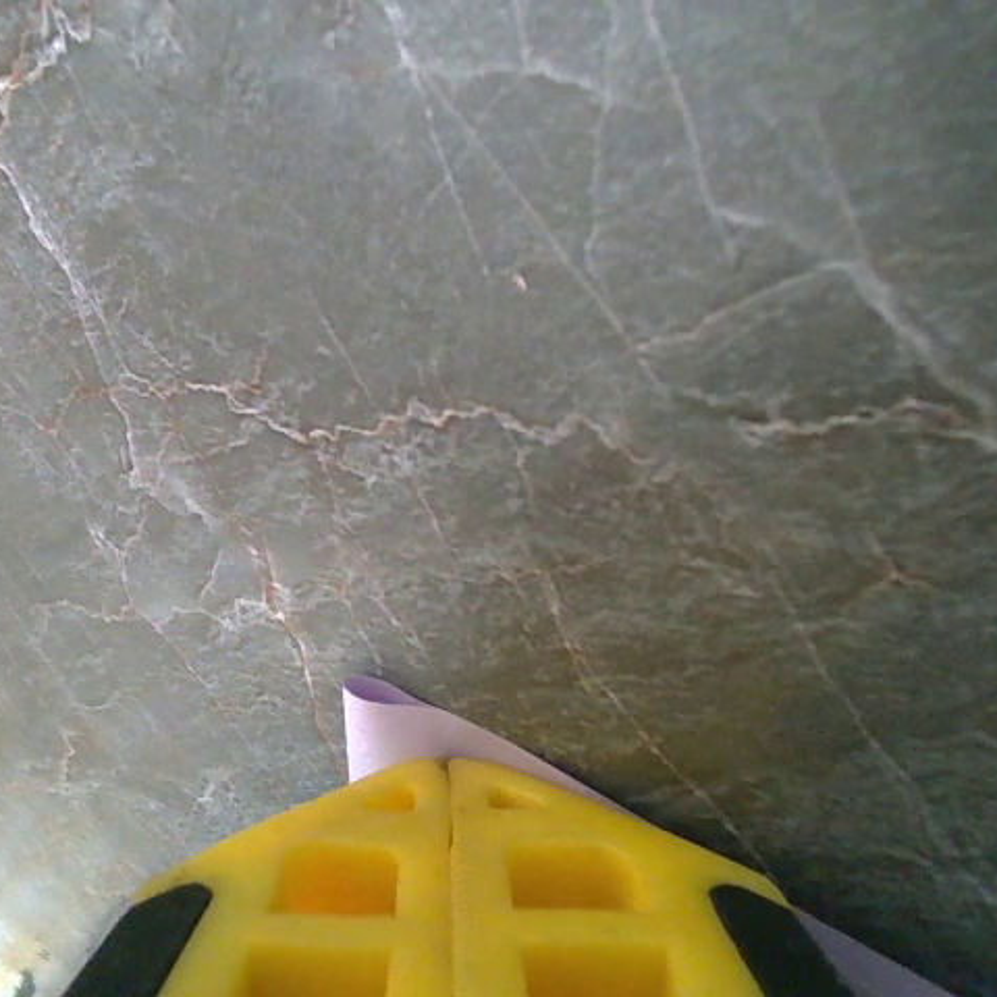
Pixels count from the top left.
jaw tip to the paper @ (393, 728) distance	1.2 centimeters
